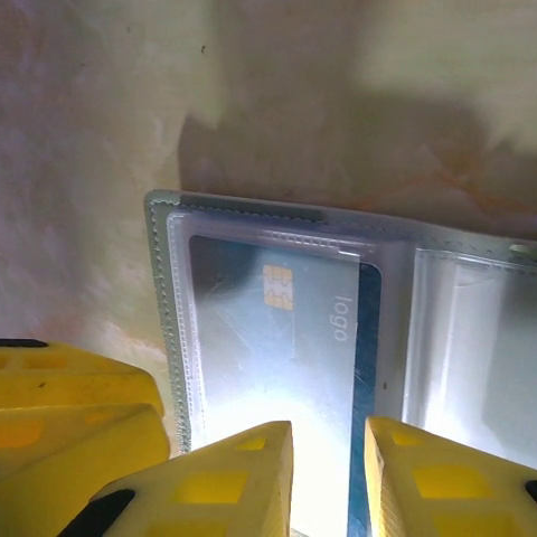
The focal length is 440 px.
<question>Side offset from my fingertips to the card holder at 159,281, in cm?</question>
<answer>left by 5.6</answer>
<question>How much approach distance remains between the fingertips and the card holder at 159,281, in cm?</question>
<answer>6.1</answer>
